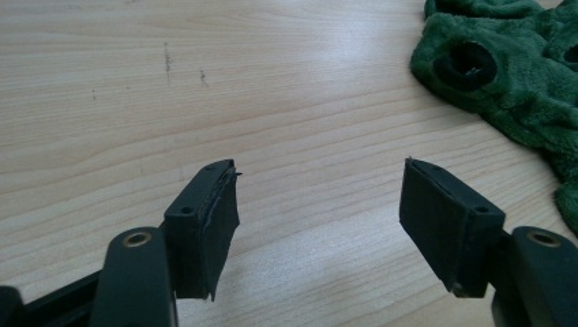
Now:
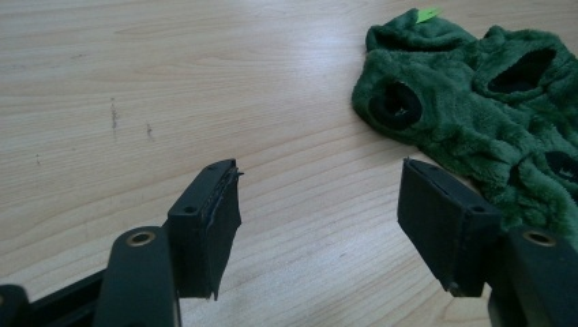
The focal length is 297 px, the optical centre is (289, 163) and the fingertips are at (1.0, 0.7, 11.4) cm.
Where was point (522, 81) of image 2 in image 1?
out of view
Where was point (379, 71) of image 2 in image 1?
[443, 35]
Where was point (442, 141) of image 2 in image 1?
[511, 108]
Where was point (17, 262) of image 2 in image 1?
[76, 188]
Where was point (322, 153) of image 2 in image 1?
[380, 112]
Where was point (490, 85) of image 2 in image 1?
[566, 54]
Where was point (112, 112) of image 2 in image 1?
[165, 56]
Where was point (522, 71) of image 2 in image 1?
out of view
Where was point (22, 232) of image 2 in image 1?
[80, 160]
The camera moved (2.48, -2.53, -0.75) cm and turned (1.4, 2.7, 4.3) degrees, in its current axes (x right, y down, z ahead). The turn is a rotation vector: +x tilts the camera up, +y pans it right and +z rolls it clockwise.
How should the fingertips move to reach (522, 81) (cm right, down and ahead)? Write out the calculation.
In image 1: out of view, so can't triangulate
Depth ~ 22.6 cm
Right of the camera ~ 18.0 cm
Down from the camera ~ -6.4 cm
Offset = (right, down, depth) - fingertips = (18.0, -6.4, 22.6) - (1.0, 0.7, 11.4) = (17.0, -7.1, 11.2) cm
Between the fingers? no
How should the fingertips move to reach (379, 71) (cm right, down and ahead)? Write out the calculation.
In image 1: (443, 35)
Lens distortion: small
With the camera's turn undone = (443, 35) rotated by (-1.4, -2.7, -4.3) degrees = (415, 36)
Parallax in x = 415 - 379 = 36 px
Pixels from centre = 415 - 289 = 126 px
Depth = (focal length * move right - pixels from centre * move ahead) / parallax = (297 * 2.48 - 126 * (-0.75)) / 36 = (736.56 - (-94.5)) / 36 = 831.06 / 36 = 23.1 cm
Right of the camera = (x - centre x) * depth / focal length = (379 - 289) * 23.1 / 297 = 7.0 cm
Down from the camera = (y - centre y) * depth / focal length = (71 - 163) * 23.1 / 297 = -7.2 cm
Offset = (right, down, depth) - fingertips = (7.0, -7.2, 23.1) - (1.0, 0.7, 11.4) = (6.0, -7.9, 11.7) cm
Between the fingers? no
